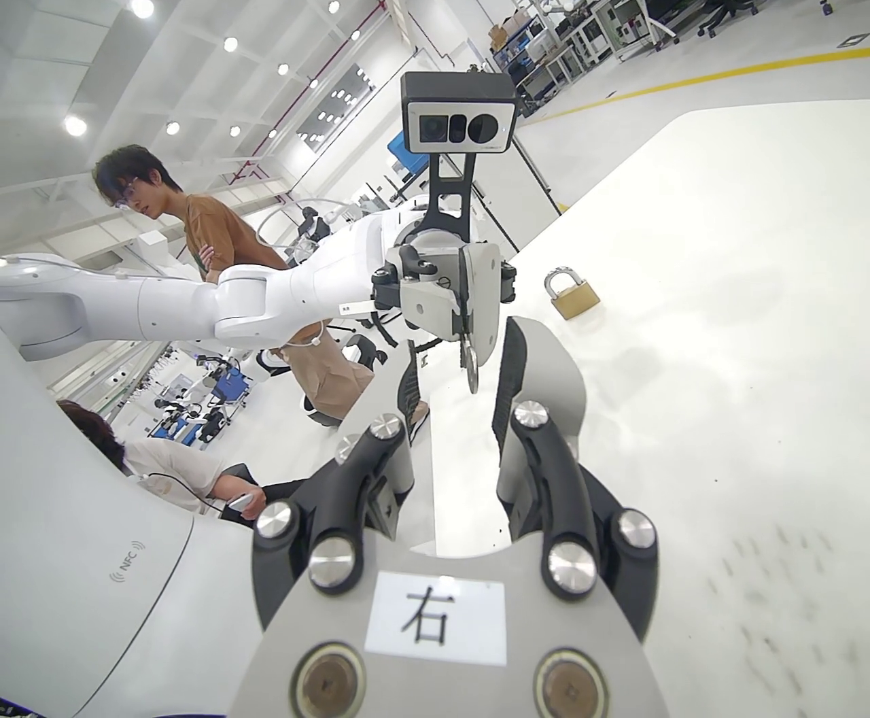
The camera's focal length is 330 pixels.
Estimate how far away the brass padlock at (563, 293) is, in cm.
36.4
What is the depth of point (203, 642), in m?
0.269
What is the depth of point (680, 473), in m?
0.205
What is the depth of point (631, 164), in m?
0.525
